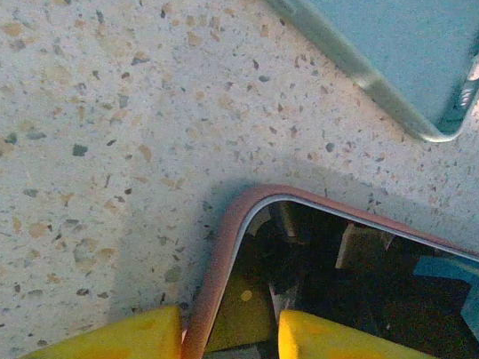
How far must the fingertips go to be at the case @ (403, 50)? (Unit: millimeters) Leave out the unit. 106
In this image, how far are the gripper's fingertips from the phone @ (367, 292)? (Unit: millimeters) Leave out the unit. 51
